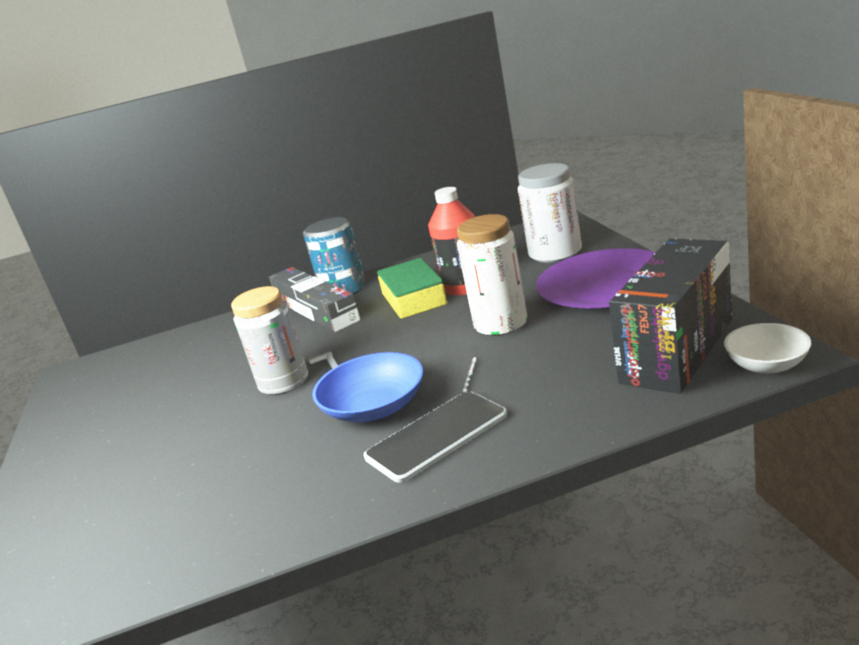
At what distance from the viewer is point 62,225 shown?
139.3 centimetres

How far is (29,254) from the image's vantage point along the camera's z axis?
16.614ft

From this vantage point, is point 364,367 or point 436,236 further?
point 436,236

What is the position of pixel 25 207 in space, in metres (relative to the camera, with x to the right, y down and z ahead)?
(-0.709, -0.202, 1.365)

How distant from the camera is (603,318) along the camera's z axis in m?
0.97

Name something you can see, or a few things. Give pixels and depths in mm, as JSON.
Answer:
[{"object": "can", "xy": [335, 253], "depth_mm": 1174}, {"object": "jar", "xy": [549, 212], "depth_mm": 1125}]

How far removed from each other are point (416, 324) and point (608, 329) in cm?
26.5

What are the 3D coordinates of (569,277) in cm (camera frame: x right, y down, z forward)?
(19.6, -6.3, 108.8)

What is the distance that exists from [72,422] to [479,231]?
0.59m

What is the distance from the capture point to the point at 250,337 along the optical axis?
0.93 meters

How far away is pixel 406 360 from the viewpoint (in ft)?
3.02

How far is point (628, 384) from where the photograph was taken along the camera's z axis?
82.6cm

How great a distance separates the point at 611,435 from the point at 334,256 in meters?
0.57

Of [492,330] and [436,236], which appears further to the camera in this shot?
[436,236]

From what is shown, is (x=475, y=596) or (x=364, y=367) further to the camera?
(x=475, y=596)

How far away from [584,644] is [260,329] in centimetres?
97.5

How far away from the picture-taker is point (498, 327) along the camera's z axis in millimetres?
977

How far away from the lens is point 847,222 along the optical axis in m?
1.24
